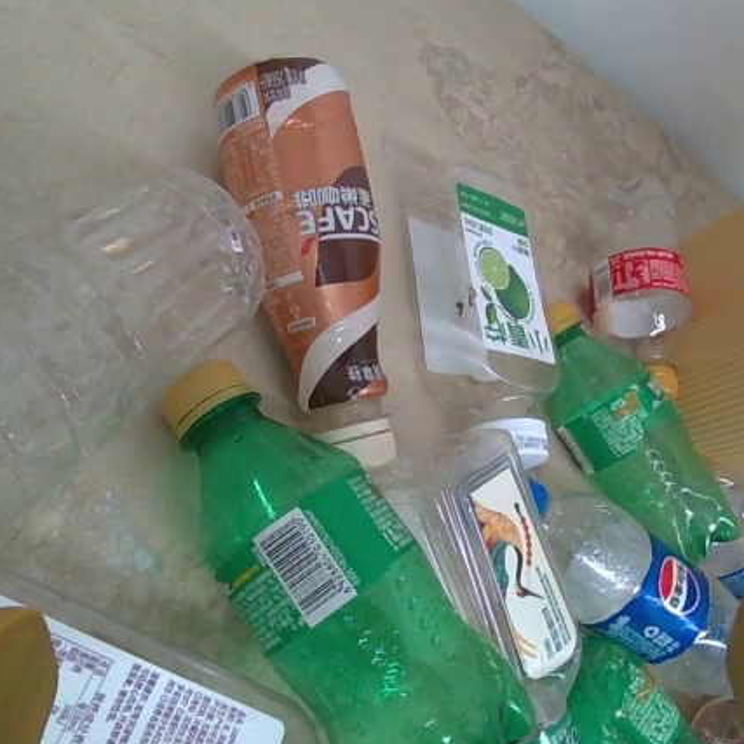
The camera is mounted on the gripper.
After mirroring the image left-to-right, would the green bottle at pixel 422,708 sit to the right or left of the yellow cap at pixel 213,382?
Answer: Left
If an outpainting tool extended the scene outward past the green bottle at pixel 422,708, away from the yellow cap at pixel 213,382, which border would grow, right or left?
Answer: Right
